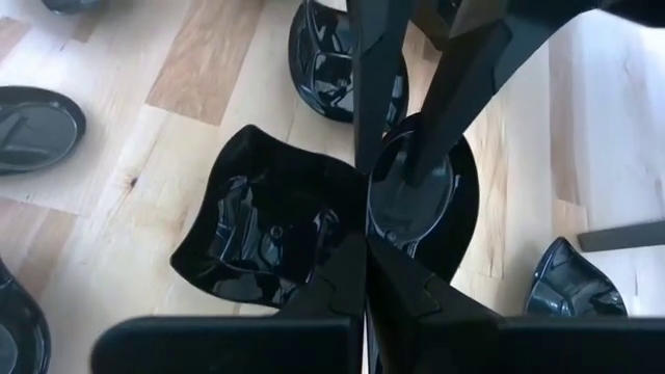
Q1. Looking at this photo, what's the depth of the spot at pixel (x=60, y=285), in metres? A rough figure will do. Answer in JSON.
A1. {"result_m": 0.16}

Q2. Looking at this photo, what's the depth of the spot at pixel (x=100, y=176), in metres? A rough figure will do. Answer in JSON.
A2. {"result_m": 0.18}

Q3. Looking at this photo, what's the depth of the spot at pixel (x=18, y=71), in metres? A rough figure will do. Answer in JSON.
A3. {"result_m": 0.19}

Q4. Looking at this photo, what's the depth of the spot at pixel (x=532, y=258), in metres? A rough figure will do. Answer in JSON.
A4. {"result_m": 0.25}

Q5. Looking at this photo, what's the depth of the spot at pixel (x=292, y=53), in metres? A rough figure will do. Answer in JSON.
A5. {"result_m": 0.22}

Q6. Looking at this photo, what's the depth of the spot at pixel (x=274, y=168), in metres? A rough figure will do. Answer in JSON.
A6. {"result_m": 0.18}

